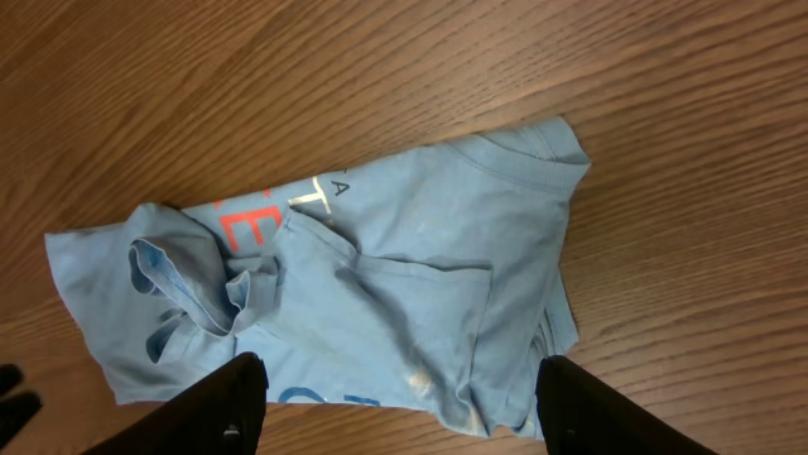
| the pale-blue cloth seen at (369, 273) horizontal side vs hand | left |
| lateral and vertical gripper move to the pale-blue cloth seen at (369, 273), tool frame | left by 2.4 cm / down by 8.5 cm |
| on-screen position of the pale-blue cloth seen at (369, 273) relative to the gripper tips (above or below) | above |
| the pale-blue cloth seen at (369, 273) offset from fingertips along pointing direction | 18.7 cm |
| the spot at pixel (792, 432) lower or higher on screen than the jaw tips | lower |
